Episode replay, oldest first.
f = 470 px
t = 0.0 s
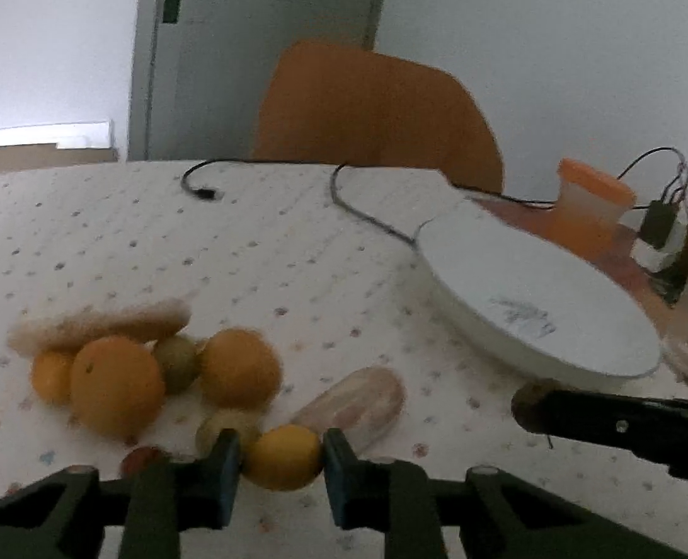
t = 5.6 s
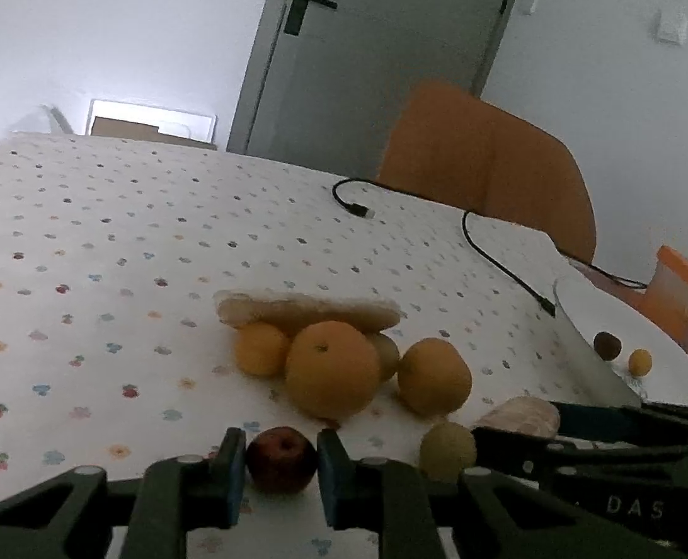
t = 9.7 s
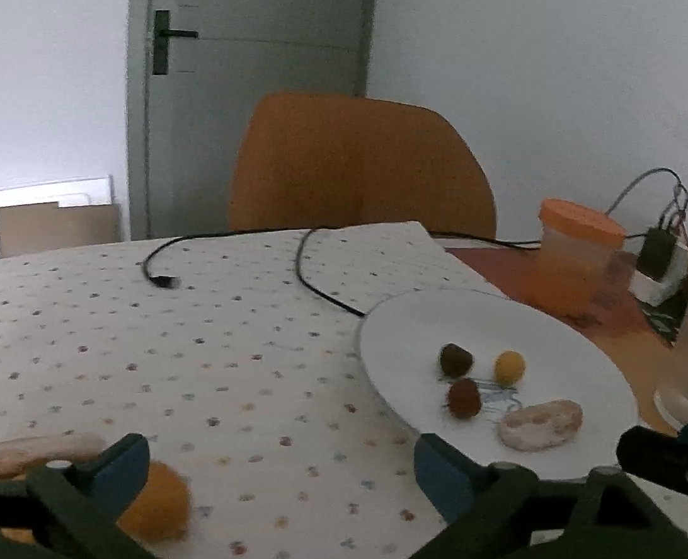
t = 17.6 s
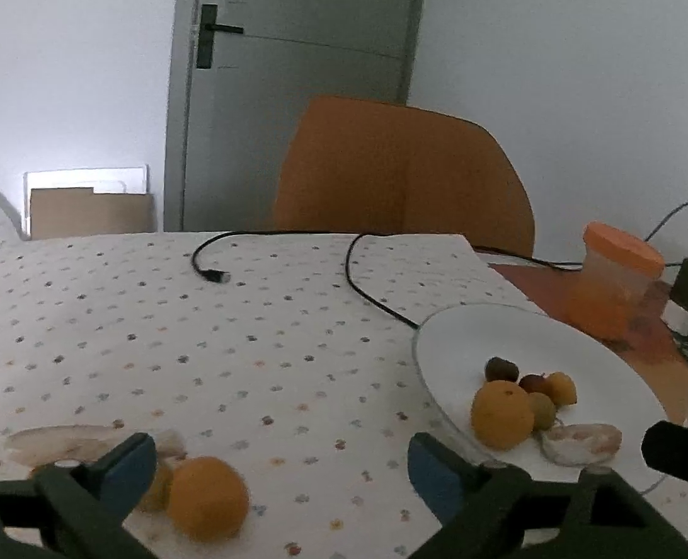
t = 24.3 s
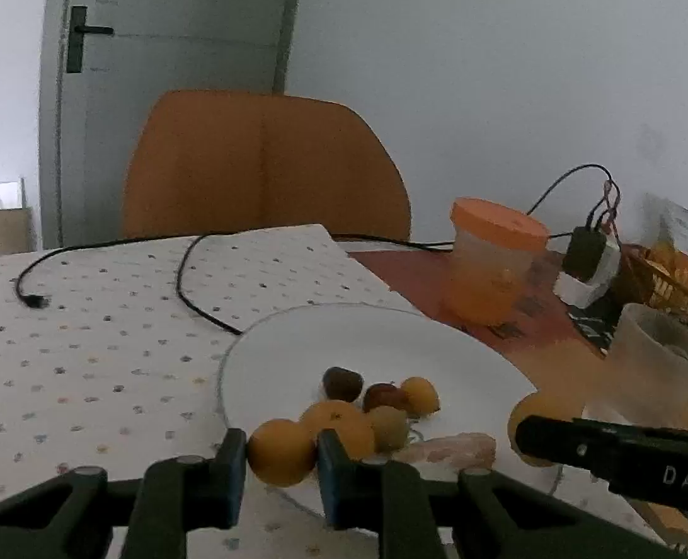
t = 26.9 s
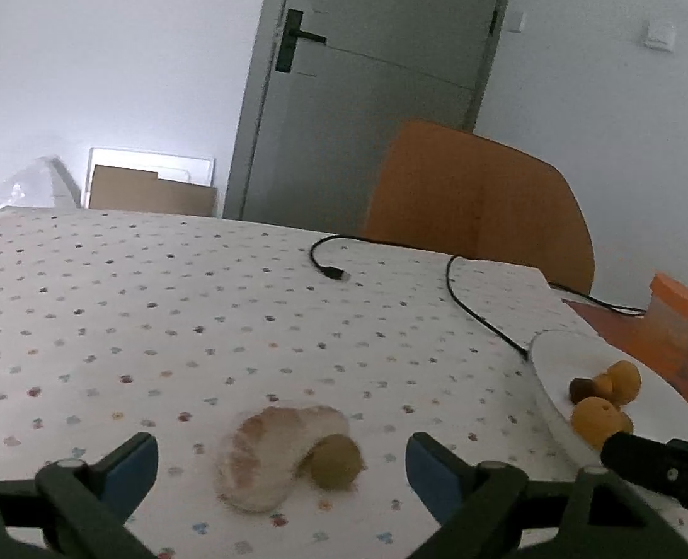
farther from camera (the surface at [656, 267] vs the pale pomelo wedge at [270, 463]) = the surface at [656, 267]
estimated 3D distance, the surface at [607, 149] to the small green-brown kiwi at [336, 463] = 1237 mm
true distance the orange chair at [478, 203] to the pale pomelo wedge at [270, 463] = 706 mm
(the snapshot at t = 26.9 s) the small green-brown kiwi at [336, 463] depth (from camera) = 216 mm
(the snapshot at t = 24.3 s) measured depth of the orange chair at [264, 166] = 741 mm
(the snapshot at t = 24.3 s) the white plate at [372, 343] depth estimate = 334 mm
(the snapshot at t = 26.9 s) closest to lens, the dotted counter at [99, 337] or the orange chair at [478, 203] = the dotted counter
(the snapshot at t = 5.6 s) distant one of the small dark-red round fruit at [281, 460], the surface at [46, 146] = the surface at [46, 146]
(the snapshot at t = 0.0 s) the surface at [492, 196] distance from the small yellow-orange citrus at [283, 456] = 617 mm
